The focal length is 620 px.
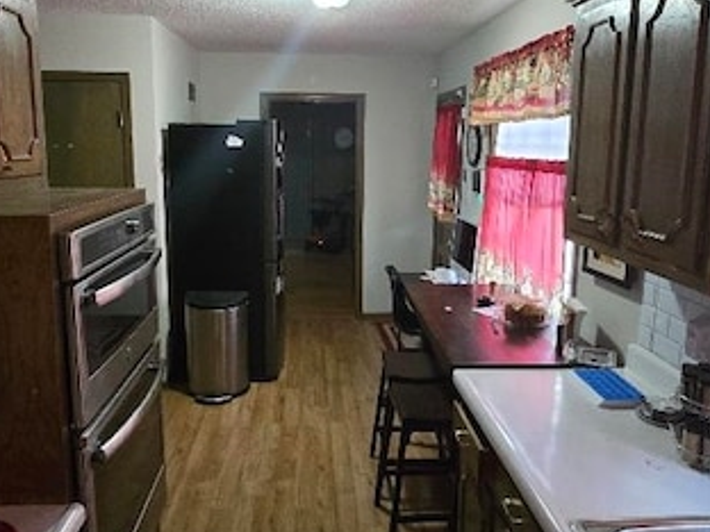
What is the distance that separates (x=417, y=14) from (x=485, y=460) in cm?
266

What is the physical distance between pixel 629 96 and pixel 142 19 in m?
2.99

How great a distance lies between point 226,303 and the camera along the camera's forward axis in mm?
3869

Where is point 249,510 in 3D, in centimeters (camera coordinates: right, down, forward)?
(-48, 109, 282)

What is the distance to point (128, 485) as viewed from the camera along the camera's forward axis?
1.73 meters

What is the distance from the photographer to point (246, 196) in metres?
3.93

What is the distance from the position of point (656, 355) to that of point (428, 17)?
2.41m

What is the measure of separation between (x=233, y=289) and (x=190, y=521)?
1.66m

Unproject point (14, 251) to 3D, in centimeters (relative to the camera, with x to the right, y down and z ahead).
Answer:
(-68, -3, 123)

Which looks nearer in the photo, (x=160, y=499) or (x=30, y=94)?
(x=30, y=94)

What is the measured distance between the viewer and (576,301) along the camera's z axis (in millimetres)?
2615

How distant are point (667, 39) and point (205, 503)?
8.38 ft

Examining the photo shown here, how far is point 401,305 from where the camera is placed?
12.5 ft

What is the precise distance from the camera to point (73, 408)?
1340mm

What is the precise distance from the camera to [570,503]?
4.50 ft

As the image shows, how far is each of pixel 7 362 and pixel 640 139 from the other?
1.52m

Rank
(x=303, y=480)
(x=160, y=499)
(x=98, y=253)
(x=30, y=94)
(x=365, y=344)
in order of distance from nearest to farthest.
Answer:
(x=98, y=253)
(x=30, y=94)
(x=160, y=499)
(x=303, y=480)
(x=365, y=344)

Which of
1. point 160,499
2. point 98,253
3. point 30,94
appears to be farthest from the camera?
point 160,499

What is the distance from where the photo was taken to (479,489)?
1.89 meters

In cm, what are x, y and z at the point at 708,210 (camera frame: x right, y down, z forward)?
(70, -11, 127)

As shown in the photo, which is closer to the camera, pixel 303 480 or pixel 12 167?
pixel 12 167

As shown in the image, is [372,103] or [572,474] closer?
[572,474]

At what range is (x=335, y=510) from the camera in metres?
2.84
